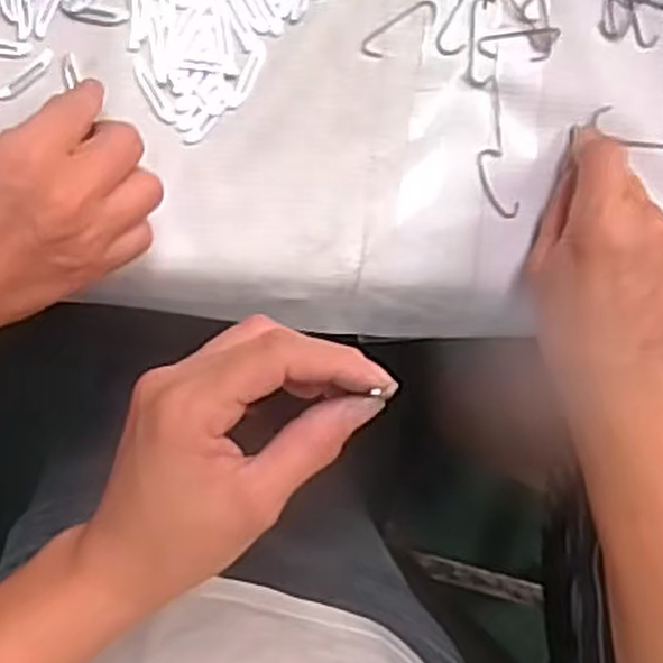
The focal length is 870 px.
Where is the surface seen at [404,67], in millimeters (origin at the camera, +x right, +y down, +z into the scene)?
(33, -130, 445)

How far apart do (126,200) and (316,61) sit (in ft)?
0.45

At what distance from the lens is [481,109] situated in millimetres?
453

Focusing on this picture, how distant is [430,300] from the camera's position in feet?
1.51

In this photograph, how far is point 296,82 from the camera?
43.7cm

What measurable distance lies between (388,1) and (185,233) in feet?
0.50

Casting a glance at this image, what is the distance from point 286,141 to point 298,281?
6.9 cm

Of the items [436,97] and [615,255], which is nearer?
[615,255]

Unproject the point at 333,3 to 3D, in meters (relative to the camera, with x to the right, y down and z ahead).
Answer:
(-0.001, -0.162, 0.439)

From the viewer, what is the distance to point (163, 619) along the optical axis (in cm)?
40.8

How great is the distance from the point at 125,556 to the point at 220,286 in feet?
0.57

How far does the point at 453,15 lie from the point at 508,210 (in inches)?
3.94

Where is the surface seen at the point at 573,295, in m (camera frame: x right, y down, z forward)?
(0.105, -0.016, 0.411)

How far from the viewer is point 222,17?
0.43 m

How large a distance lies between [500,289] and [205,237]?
15.3 centimetres

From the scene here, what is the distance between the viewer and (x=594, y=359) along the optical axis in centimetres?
40.6

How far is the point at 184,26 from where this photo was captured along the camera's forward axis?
42.6 cm

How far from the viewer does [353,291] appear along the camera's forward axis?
1.474ft

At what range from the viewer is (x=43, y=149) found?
334 millimetres

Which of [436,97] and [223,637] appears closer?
[223,637]
